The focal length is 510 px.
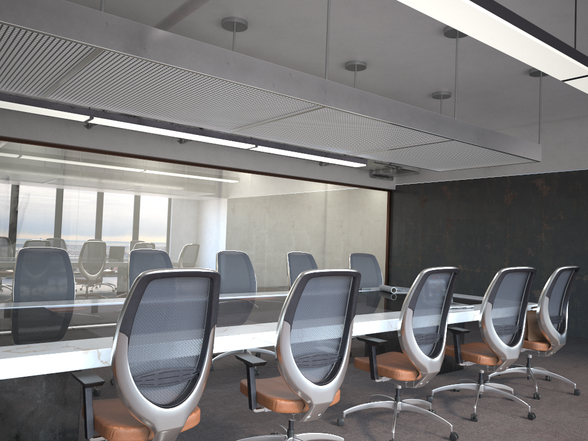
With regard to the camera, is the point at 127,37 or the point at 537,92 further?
the point at 537,92

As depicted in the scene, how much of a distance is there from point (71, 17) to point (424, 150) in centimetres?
383

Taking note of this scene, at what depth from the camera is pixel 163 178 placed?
7.58 meters

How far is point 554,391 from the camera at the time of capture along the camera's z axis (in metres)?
4.67

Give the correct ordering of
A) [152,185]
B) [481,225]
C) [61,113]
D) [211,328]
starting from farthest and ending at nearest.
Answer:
[481,225] → [152,185] → [61,113] → [211,328]

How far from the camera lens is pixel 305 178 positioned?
364 inches

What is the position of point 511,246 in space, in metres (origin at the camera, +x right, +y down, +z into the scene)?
(3.67, 0.44, 8.61)

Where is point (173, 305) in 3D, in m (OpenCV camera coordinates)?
(-0.55, 0.39, 2.31)

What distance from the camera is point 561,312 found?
4782mm

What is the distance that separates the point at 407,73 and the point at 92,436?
17.1ft

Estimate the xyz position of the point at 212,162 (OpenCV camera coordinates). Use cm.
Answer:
(-127, -91, 796)

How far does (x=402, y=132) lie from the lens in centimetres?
464

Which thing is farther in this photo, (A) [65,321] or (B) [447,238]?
(B) [447,238]

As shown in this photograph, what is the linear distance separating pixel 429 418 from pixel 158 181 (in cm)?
521

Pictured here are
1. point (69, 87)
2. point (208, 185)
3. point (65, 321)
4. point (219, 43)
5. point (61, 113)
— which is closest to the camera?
point (65, 321)

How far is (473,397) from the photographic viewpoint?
4400 millimetres

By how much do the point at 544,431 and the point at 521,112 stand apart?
535cm

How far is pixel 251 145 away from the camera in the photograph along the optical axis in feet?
20.7

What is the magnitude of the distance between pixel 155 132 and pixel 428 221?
6052 mm

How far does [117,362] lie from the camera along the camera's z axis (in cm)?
216

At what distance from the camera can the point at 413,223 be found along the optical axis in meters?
10.2

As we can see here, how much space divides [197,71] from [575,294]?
7.06 meters
